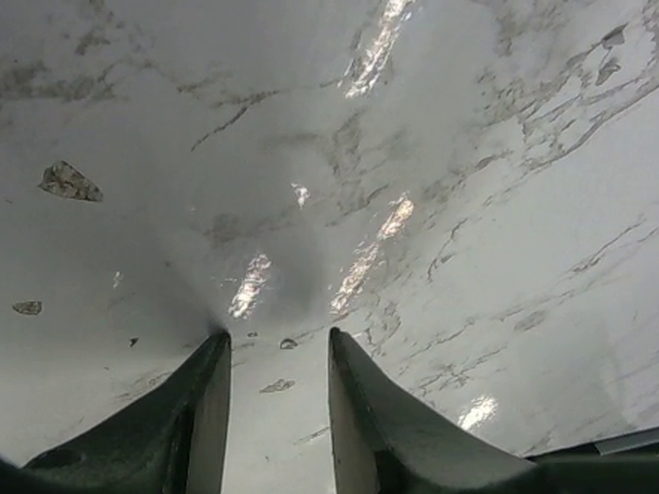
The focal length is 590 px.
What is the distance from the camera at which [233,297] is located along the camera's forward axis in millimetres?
134

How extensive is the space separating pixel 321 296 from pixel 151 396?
0.059 meters

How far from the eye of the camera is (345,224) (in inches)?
5.05

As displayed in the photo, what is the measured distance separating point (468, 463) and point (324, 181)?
62 millimetres

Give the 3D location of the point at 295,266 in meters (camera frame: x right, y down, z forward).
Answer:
(-0.008, 0.004, 0.134)

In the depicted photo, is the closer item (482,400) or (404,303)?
(404,303)

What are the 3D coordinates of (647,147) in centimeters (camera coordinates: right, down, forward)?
(7.7, -2.4, 14.8)

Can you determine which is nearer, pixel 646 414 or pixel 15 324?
pixel 15 324

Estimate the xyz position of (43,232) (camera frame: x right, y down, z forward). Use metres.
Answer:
(-0.050, -0.003, 0.098)

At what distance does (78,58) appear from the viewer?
3.07 inches

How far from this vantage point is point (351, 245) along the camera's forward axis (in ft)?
0.444

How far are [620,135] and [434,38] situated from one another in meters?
0.065

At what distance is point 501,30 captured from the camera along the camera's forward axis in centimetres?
10.3

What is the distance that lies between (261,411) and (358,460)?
0.107 m

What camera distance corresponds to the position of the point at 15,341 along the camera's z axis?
117mm

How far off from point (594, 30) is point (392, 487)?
0.091m

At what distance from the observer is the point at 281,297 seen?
0.464 feet

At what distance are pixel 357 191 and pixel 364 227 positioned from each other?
0.013 metres

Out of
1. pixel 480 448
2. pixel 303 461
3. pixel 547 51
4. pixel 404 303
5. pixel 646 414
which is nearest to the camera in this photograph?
pixel 480 448

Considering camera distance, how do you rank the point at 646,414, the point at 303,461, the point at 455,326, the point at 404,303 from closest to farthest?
the point at 404,303 < the point at 455,326 < the point at 303,461 < the point at 646,414

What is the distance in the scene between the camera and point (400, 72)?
0.102 m

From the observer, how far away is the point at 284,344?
0.159 m

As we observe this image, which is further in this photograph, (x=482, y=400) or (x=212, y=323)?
(x=482, y=400)
